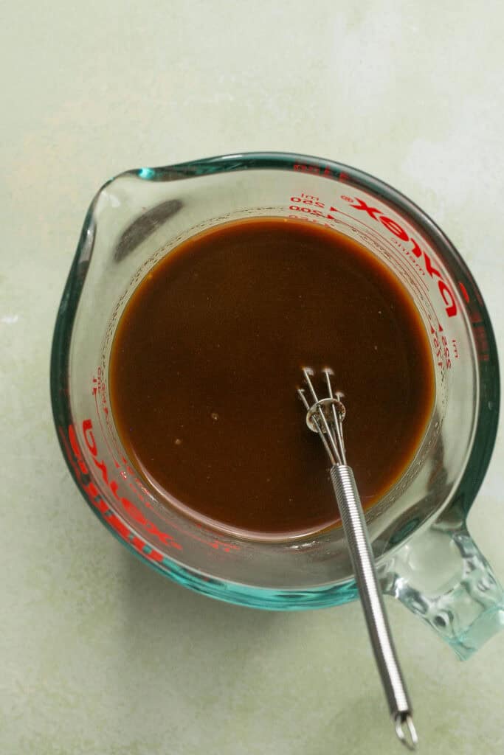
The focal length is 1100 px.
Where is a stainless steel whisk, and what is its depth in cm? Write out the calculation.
Location: (361, 549)
Edge pixels: (313, 371), (409, 749)
Span in pixels = √((409 - 313)² + (749 - 371)²) = 390 px
Physical span ≈ 11.3 cm
Distance from the camera = focal length × physical span / span in pixels = 1100 × 11.3 / 390 = 31.9 cm
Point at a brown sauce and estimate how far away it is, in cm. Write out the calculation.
Location: (252, 374)
Edge pixels: (120, 438), (417, 311)
Span in pixels = √((417 - 120)² + (438 - 311)²) = 323 px
Physical span ≈ 11.0 cm
Distance from the camera = focal length × physical span / span in pixels = 1100 × 11.0 / 323 = 37.5 cm
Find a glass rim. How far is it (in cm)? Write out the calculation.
Location: (322, 170)
Edge pixels: (65, 295), (499, 397)
Span in pixels = √((499 - 65)² + (397 - 295)²) = 446 px
Physical span ≈ 14.0 cm
Distance from the camera = focal length × physical span / span in pixels = 1100 × 14.0 / 446 = 34.5 cm
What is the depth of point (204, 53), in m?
0.413
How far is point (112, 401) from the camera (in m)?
0.372
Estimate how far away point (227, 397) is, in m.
0.373
